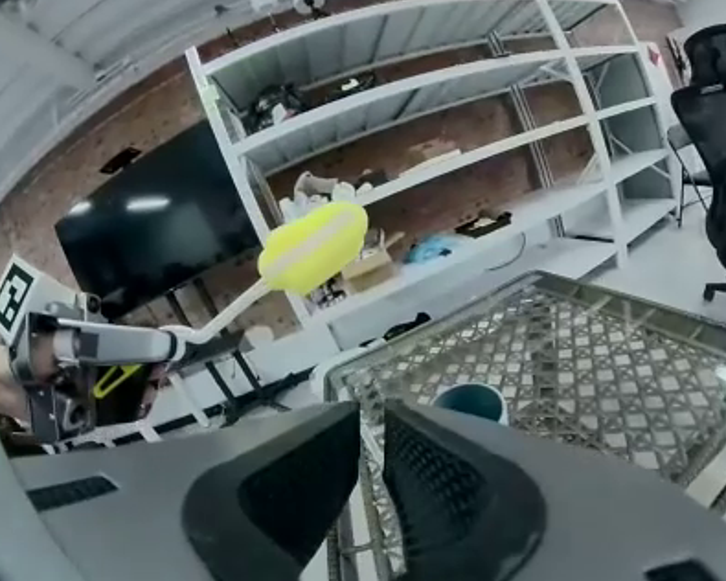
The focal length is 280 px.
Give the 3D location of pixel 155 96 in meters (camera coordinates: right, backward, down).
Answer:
(-1.450, -1.380, -1.297)

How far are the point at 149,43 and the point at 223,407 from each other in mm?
2678

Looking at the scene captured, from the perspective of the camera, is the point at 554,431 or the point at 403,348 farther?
the point at 403,348

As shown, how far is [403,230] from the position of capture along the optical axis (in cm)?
184.8

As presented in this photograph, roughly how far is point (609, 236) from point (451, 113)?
4.645ft

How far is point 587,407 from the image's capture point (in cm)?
30.2

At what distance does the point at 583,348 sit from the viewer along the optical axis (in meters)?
0.390

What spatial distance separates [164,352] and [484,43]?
2.552 metres

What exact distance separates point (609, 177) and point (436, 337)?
1654mm

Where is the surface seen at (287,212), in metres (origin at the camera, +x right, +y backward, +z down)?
(-0.320, -1.120, -0.326)

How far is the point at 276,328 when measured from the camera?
1934mm

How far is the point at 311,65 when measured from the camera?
4.120 ft

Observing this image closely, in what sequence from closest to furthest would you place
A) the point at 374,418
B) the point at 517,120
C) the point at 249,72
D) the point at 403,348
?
the point at 374,418 < the point at 403,348 < the point at 249,72 < the point at 517,120

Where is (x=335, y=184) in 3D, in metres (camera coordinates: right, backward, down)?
(-0.135, -1.276, -0.509)

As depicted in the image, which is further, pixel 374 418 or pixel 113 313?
pixel 113 313

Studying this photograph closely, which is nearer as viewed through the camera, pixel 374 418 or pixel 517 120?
pixel 374 418

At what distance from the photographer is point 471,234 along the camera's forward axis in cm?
137.2

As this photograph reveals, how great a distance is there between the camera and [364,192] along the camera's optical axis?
1.137 metres

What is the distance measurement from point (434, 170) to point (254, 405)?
177.6 cm

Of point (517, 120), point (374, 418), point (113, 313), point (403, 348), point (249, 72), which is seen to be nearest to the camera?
point (374, 418)

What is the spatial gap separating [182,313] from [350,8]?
235.3 centimetres

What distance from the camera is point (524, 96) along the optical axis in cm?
163.9

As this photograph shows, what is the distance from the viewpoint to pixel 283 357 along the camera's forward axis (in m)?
1.956
